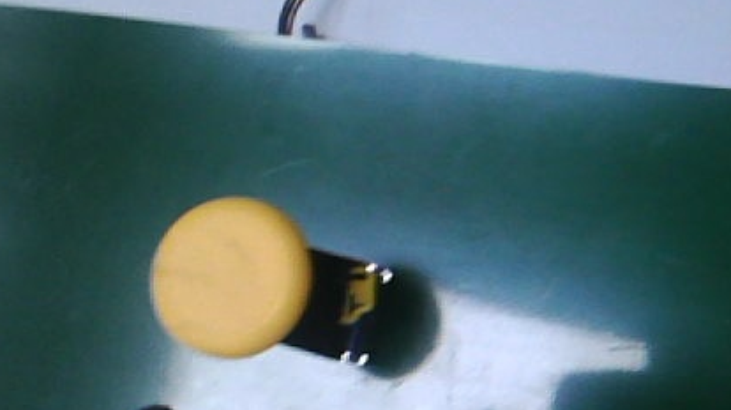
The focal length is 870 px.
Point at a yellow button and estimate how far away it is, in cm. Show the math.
Position in the image: (232, 271)
Edge pixels: (152, 276), (311, 276)
Span in pixels = 311 - 152 = 159 px
Actual span ~ 2.9 cm
Distance = focal length * actual span / span in pixels = 870 * 2.9 / 159 = 15.9 cm
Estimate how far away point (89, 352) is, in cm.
28.1
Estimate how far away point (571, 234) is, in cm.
25.9
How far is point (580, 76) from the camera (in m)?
0.267
